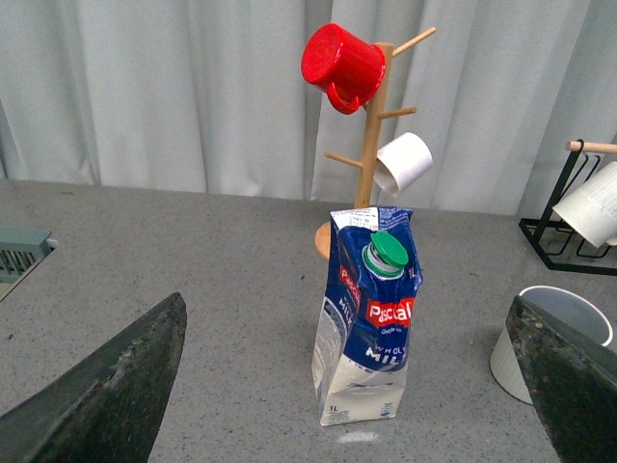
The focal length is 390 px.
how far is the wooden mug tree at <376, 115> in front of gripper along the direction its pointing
16.1 in

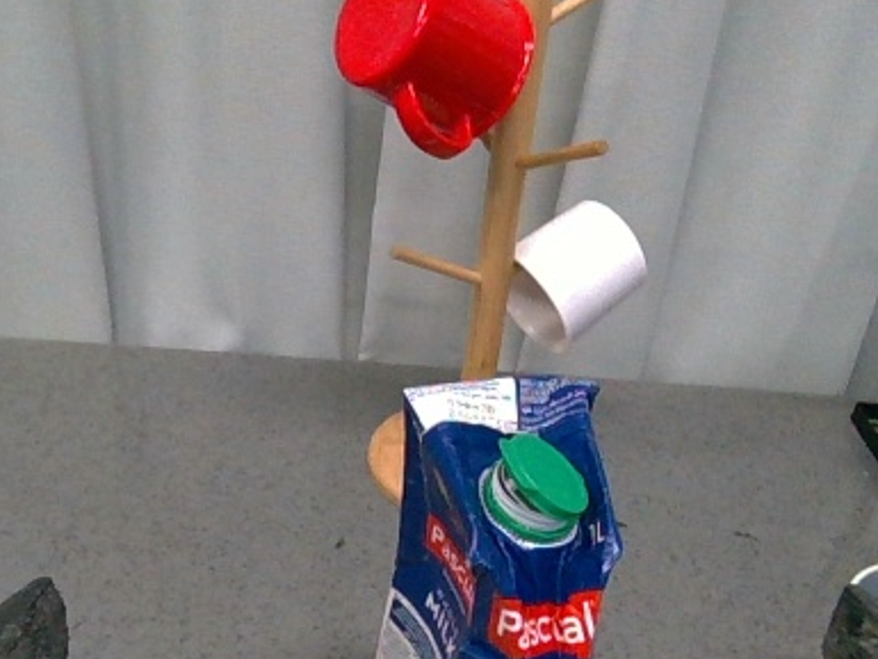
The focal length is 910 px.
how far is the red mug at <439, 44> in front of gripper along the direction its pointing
14.1 in

